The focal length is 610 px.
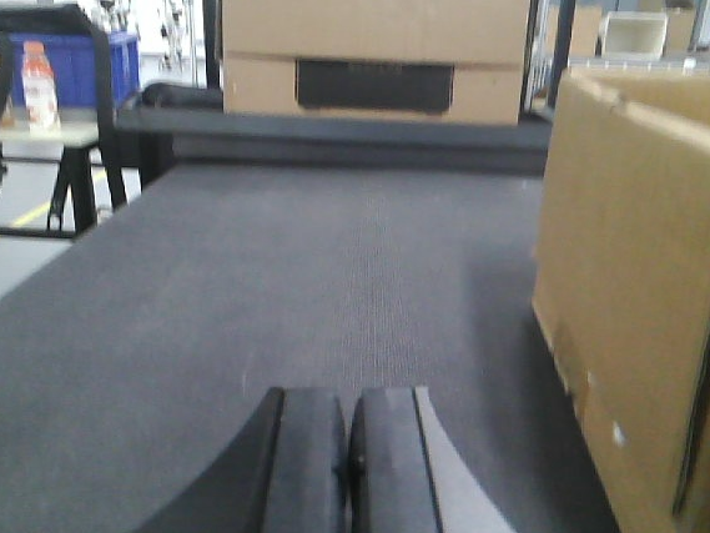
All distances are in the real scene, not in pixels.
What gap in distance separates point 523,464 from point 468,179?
63.4 centimetres

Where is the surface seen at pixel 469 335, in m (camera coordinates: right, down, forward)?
(0.090, 0.054, 0.487)

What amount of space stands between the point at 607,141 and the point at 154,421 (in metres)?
0.301

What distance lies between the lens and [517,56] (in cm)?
95.6

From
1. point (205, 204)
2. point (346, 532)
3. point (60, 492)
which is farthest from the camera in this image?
point (205, 204)

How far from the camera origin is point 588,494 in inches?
13.03

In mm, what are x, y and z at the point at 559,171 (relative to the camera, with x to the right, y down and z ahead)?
(145, -67, 442)

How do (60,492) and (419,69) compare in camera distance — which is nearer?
(60,492)

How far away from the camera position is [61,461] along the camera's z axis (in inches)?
13.27

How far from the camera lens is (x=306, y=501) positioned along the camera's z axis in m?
0.077

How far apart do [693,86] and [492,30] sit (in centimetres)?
52.3

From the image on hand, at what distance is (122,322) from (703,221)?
0.409m

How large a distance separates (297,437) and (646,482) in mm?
229

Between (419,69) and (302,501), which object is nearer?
(302,501)

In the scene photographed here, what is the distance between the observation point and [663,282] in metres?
0.249

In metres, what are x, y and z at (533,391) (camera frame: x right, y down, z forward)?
(0.119, 0.083, 0.419)

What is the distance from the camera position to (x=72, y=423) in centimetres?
36.8

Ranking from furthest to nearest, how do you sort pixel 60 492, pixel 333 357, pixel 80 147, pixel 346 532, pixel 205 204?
pixel 80 147, pixel 205 204, pixel 333 357, pixel 60 492, pixel 346 532

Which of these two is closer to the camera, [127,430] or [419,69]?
[127,430]

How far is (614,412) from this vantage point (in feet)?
1.031

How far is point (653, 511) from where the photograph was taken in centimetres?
26.1

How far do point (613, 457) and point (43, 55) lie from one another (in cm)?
133.7

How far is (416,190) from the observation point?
2.862 ft
